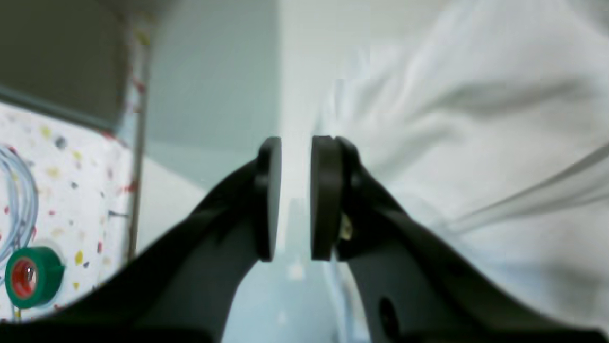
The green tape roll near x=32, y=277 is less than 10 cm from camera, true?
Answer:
no
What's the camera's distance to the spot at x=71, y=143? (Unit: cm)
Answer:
28.2 cm
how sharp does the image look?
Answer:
it's quite blurry and low in detail, especially around the pale fabric.
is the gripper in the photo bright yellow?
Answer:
no, it's black
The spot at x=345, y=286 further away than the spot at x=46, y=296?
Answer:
no
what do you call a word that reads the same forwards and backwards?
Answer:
a palindrome
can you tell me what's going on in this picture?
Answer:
a black two-fingered gripper is over a pale surface next to some crumpled whitish fabric, with a speckled white area holding a green and red round object on the left.
